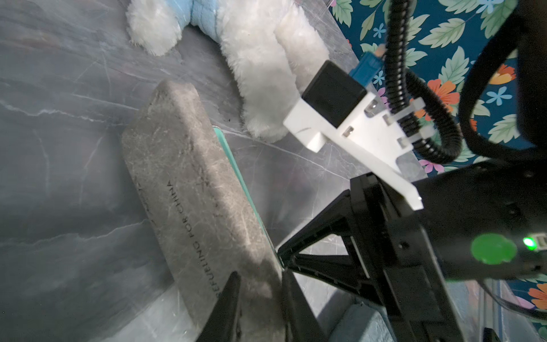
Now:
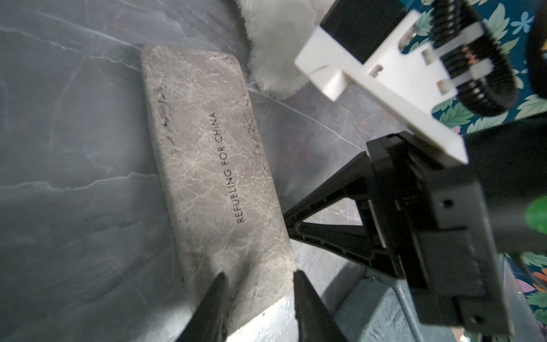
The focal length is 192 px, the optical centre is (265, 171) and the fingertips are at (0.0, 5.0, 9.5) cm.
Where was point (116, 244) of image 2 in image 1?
[130, 283]
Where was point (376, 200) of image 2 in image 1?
[356, 237]
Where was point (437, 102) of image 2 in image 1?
[399, 154]
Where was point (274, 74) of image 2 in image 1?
[264, 124]
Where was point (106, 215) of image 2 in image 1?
[123, 258]
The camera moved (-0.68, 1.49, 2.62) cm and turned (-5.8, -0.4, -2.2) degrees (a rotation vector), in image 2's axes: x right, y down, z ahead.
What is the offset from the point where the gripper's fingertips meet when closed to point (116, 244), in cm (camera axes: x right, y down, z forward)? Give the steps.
In image 1: (130, 283)
Lens distortion: small
Without the rotation = (130, 283) rotated by (5.8, 0.4, 2.2) degrees = (135, 253)
Shift in x = 135 - 116 = 19 px
Pixels from centre = 135 - 265 = -130 px
Depth = (focal length * move right - pixels from centre * move ahead) / shift = (192 * (-0.68) - (-130) * 2.62) / 19 = (-130.56 - (-340.6)) / 19 = 210.04 / 19 = 11.1 cm
Right of the camera ≈ -8.6 cm
Down from the camera ≈ 3.9 cm
From the fingertips = (right, down, depth) - fingertips = (-8.6, 3.9, 11.1) - (0.0, 5.0, 9.5) = (-8.6, -1.1, 1.6) cm
Would the fingertips close on that exact spot? no
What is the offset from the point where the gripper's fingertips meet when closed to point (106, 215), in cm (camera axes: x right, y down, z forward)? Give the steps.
In image 1: (123, 258)
Lens distortion: small
Without the rotation = (123, 258) rotated by (5.8, 0.4, 2.2) degrees = (128, 230)
Shift in x = 128 - 106 = 22 px
Pixels from centre = 128 - 265 = -137 px
Depth = (focal length * move right - pixels from centre * move ahead) / shift = (192 * (-0.68) - (-137) * 2.62) / 22 = (-130.56 - (-358.94)) / 22 = 228.38 / 22 = 10.4 cm
Right of the camera ≈ -8.6 cm
Down from the camera ≈ 2.2 cm
From the fingertips = (right, down, depth) - fingertips = (-8.6, 2.2, 10.4) - (0.0, 5.0, 9.5) = (-8.6, -2.8, 0.9) cm
Would the fingertips close on that exact spot? no
